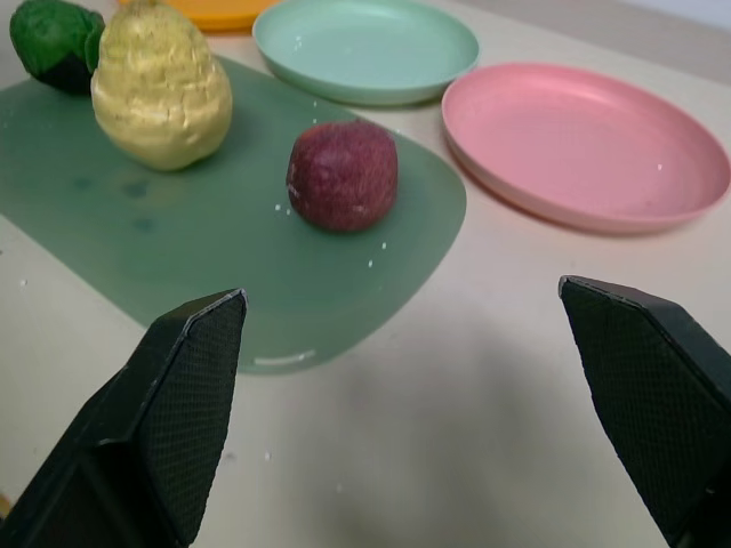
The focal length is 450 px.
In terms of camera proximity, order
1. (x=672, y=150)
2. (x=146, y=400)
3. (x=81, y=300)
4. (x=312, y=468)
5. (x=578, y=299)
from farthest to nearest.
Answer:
(x=672, y=150)
(x=81, y=300)
(x=312, y=468)
(x=578, y=299)
(x=146, y=400)

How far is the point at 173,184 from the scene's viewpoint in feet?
0.868

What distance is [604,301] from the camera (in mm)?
83

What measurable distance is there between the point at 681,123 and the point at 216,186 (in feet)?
1.099

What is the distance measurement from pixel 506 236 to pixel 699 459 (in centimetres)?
20.9

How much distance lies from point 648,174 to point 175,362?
347 millimetres

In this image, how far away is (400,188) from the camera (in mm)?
278

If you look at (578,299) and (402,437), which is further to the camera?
(402,437)

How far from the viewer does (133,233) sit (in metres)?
0.237

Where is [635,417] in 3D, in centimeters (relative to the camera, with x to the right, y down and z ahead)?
(4.6, 2.4, 7.5)

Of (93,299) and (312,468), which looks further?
(93,299)

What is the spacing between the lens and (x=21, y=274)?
0.214 m

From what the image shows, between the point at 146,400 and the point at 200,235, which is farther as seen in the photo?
the point at 200,235

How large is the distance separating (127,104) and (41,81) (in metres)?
0.125

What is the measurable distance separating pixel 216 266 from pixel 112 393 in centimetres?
17.0

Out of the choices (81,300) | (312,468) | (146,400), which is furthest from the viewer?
(81,300)

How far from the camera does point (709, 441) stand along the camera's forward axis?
0.060 metres

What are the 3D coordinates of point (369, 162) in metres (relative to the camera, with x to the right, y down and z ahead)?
(0.005, -0.053, 0.219)

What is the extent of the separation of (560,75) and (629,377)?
1.219 ft

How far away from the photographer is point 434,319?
0.714 feet

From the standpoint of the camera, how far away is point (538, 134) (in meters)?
0.339

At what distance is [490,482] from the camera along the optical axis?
6.52 inches

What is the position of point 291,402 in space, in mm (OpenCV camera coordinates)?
(-28, 53, 183)
